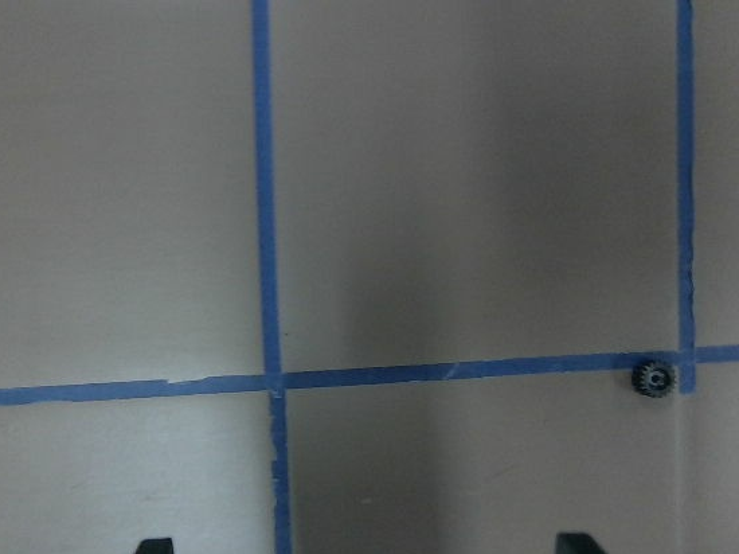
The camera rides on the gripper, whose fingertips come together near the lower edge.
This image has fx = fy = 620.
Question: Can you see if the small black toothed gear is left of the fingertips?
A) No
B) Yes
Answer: A) No

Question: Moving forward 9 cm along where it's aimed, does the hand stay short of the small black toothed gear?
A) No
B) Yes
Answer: B) Yes

